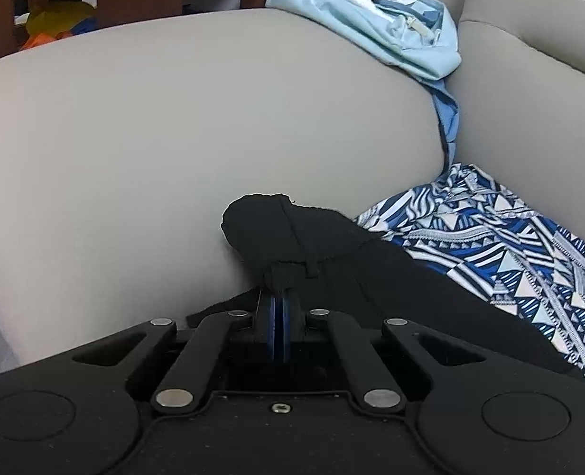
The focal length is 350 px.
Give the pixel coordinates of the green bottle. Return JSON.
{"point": null}
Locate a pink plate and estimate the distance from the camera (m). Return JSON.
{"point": null, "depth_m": null}
